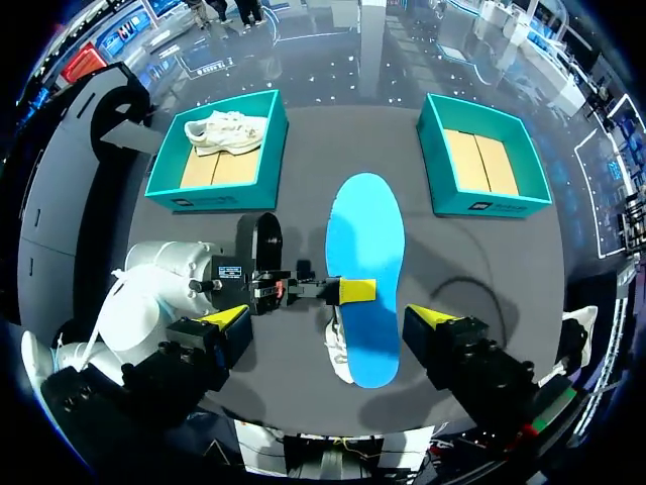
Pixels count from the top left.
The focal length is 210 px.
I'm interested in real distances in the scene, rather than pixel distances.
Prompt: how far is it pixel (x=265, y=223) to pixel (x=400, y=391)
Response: 0.504 metres

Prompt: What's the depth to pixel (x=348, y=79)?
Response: 0.508 metres

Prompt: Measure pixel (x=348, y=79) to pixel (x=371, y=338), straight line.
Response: 0.639 metres

